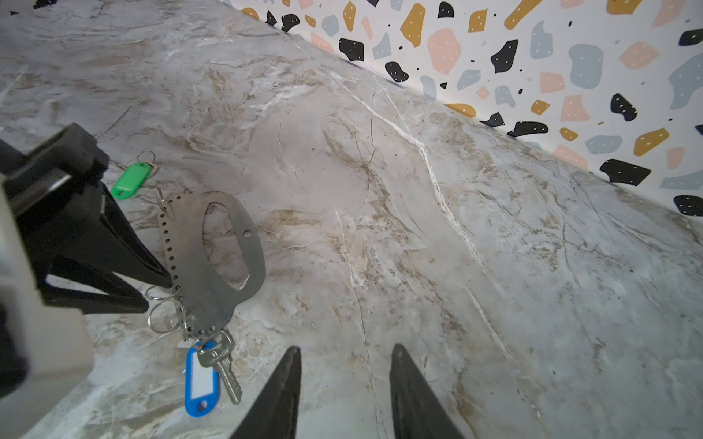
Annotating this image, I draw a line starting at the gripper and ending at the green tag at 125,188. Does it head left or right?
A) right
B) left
B) left
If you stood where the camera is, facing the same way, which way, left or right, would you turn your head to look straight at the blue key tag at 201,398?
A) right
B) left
B) left
